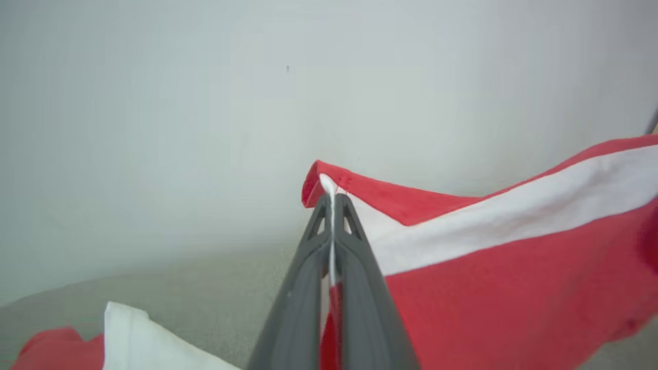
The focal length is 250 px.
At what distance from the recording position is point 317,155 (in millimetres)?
491

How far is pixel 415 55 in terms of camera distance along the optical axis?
0.485m

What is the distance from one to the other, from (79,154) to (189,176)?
0.154 m

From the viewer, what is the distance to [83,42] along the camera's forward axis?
31.6cm

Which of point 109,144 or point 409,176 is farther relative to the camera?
point 409,176

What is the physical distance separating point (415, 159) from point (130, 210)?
0.568m

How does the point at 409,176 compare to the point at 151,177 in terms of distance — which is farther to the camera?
the point at 409,176

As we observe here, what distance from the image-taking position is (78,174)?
36.6 cm

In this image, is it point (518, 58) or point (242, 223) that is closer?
point (242, 223)

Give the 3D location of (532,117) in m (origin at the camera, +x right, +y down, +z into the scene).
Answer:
(0.560, -0.165, 0.659)

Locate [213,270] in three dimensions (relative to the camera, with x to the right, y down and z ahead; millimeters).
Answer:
(-133, 109, 293)

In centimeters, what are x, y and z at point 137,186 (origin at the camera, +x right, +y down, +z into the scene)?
(-30.7, 1.4, 40.2)

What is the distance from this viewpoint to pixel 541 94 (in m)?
0.639

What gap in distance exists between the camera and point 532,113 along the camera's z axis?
0.654 metres

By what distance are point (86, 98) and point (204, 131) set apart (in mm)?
160

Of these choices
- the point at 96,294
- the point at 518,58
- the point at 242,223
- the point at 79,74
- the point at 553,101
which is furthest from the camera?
the point at 553,101

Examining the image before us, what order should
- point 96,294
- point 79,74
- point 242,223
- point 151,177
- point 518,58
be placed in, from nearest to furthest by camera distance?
1. point 96,294
2. point 79,74
3. point 151,177
4. point 242,223
5. point 518,58

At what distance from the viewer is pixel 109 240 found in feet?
1.365

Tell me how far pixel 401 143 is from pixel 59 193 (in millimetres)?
612

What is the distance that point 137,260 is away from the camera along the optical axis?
43.8cm

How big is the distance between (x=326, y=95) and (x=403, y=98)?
168 mm

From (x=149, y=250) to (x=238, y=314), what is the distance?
0.319 meters

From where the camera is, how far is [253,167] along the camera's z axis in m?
0.457
